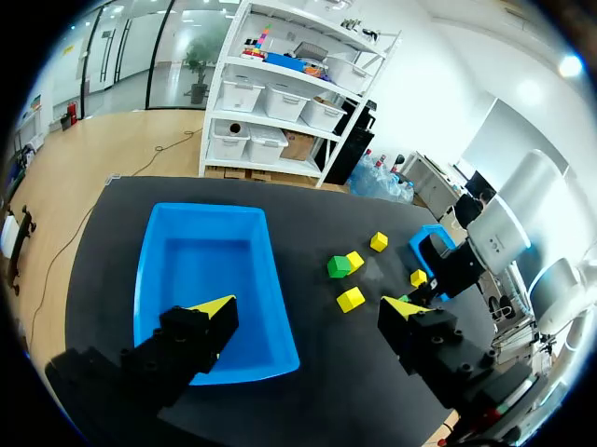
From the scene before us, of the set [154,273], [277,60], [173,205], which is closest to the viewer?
[154,273]

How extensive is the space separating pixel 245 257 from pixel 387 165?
8.708 feet

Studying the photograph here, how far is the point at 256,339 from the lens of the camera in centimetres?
22.8

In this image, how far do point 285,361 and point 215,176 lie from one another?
1528mm

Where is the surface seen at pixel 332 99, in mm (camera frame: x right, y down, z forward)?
(251, -1299, 1667)

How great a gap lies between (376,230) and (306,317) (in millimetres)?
327

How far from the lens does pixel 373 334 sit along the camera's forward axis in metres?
0.298

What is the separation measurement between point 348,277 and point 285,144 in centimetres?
132.4

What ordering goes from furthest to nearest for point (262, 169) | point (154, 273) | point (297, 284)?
point (262, 169) > point (297, 284) > point (154, 273)

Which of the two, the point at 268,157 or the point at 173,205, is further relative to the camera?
the point at 268,157

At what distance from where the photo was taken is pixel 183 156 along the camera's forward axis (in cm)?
138.8

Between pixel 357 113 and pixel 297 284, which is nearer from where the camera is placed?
pixel 297 284

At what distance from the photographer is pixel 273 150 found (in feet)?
4.783

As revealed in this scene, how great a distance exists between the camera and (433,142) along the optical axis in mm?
2293

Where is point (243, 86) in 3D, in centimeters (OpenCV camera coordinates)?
(-42.6, -94.8, 101.2)

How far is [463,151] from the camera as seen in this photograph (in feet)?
8.288

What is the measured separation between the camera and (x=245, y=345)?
21.6 cm

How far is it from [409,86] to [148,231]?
259.5 centimetres

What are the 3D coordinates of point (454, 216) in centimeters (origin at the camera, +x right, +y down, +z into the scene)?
(135.2, -10.3, 143.8)

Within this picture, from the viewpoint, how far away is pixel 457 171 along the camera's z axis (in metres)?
2.621

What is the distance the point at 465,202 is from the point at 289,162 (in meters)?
1.641

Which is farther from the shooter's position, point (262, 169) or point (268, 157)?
point (262, 169)

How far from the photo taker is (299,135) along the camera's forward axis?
1.577 m
